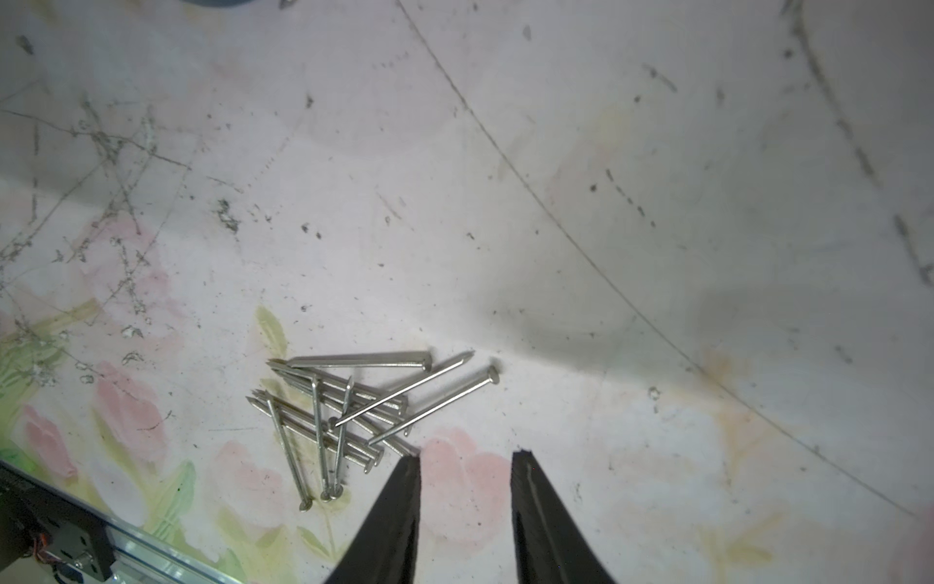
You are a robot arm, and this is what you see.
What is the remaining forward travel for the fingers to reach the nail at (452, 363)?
1.6 inches forward.

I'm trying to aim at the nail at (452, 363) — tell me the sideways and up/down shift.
0.2 inches left and 0.1 inches up in the tool frame.

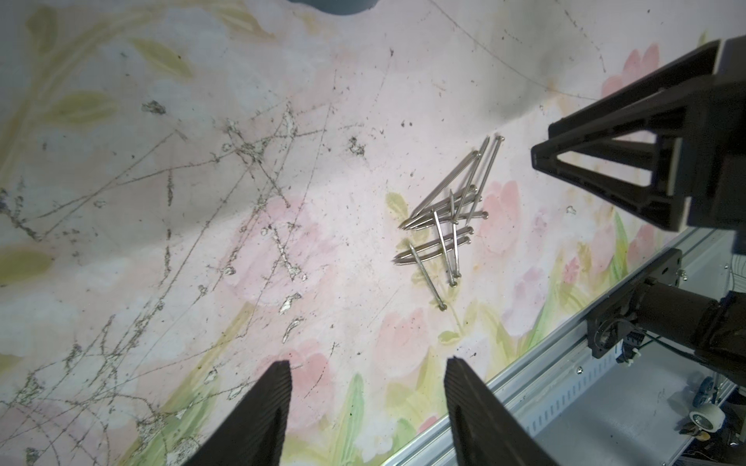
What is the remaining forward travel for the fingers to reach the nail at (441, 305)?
4.6 inches forward.

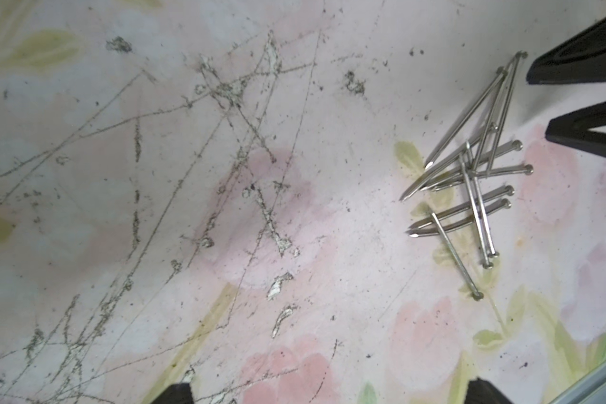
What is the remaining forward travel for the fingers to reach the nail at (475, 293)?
4.2 inches forward.

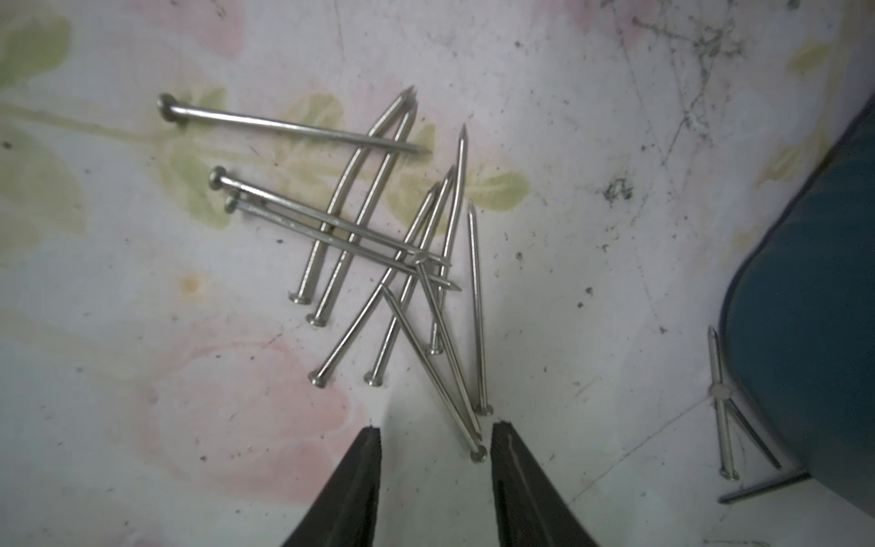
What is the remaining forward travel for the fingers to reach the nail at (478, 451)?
0.6 inches forward.

